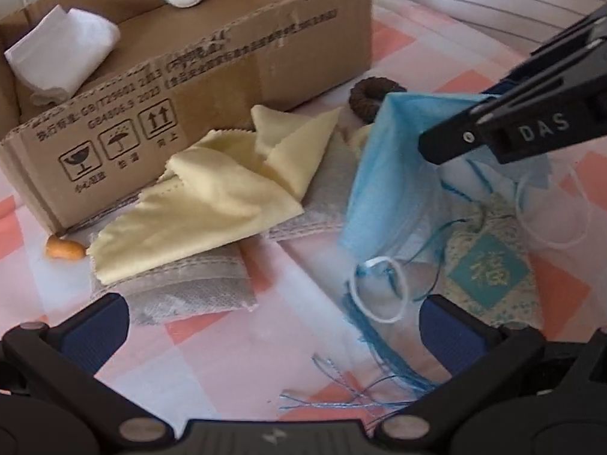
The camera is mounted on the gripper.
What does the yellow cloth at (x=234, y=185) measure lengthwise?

148 millimetres.

